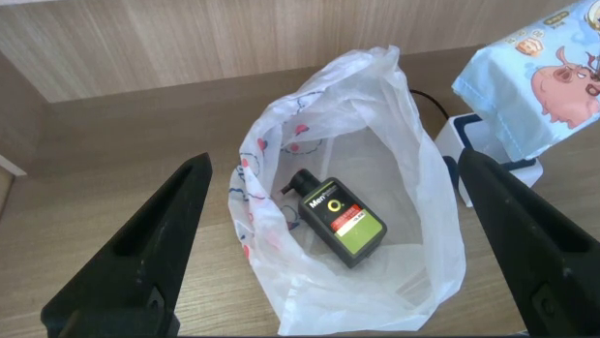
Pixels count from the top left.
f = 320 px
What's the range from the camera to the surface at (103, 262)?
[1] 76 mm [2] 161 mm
1
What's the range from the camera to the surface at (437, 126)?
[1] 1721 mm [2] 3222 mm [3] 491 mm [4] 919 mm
3
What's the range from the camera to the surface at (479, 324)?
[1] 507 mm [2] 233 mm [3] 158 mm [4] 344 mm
4
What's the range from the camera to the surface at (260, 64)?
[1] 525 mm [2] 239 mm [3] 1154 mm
1
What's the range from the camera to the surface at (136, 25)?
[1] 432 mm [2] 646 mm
1
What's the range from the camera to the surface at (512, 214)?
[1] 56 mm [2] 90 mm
2
